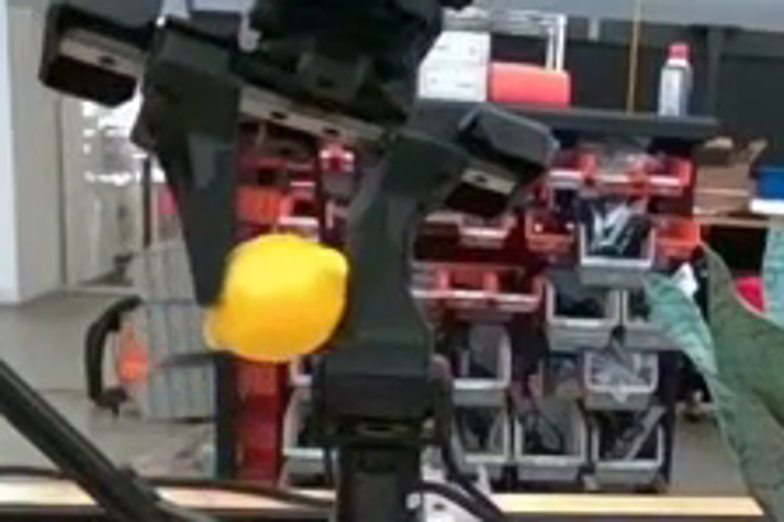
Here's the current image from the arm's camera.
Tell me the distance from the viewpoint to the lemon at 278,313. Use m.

0.382m

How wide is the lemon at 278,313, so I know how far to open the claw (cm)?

4.0cm

